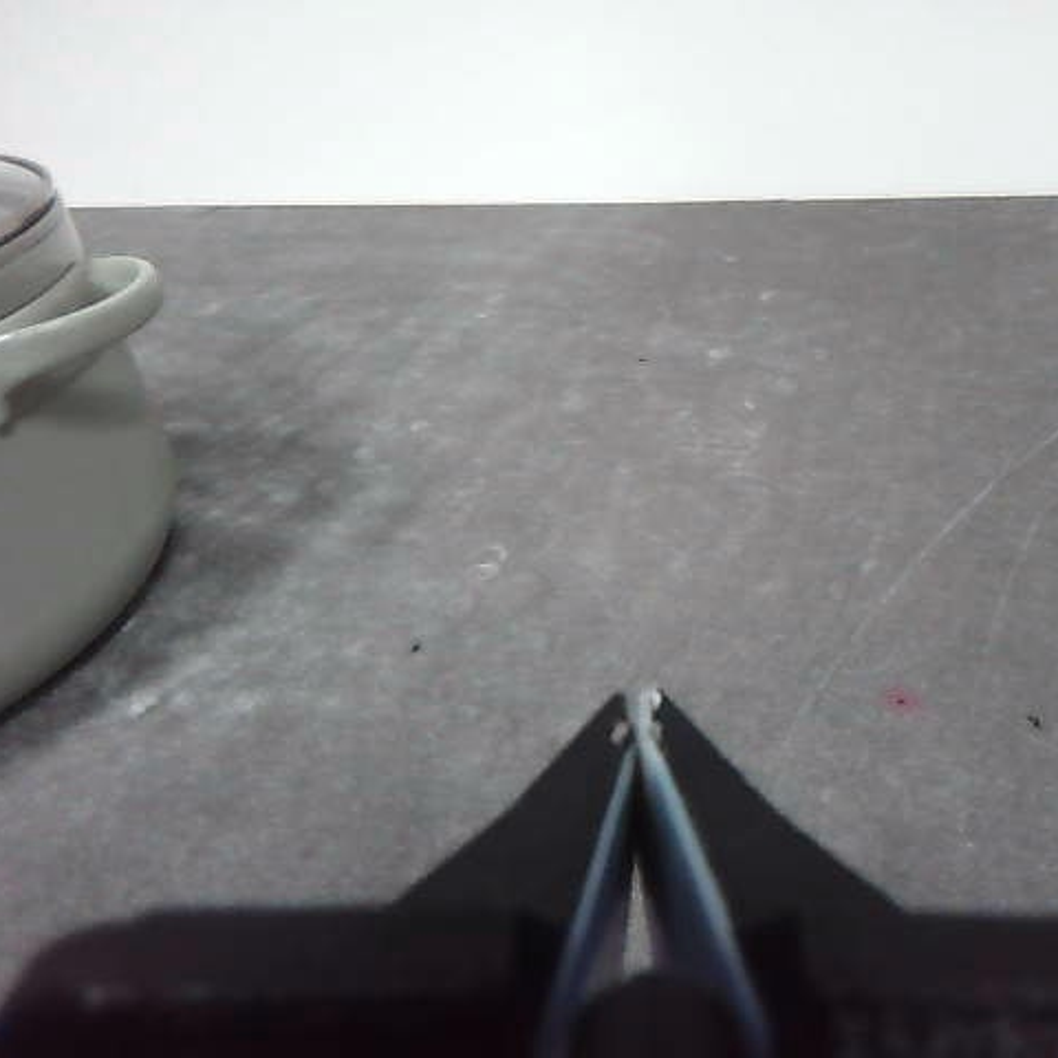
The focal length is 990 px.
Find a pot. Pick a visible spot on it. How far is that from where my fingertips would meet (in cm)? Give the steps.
Where the fingertips would meet: pixel (638, 718), depth ~ 13.4 cm
Pot: pixel (16, 461), depth ~ 28.4 cm
Ahead = object depth - fingertip depth = 28.4 - 13.4 = 15.0 cm
Right of the fingertips ~ -17.7 cm
Down from the fingertips ~ -4.4 cm
Distance = sqrt(ahead**2 + right**2 + down**2) = sqrt(15.0**2 + (-17.7)**2 + (-4.4)**2) = 23.6 cm
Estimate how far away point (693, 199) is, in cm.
75.1
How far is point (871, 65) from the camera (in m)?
0.68
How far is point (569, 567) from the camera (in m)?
0.36
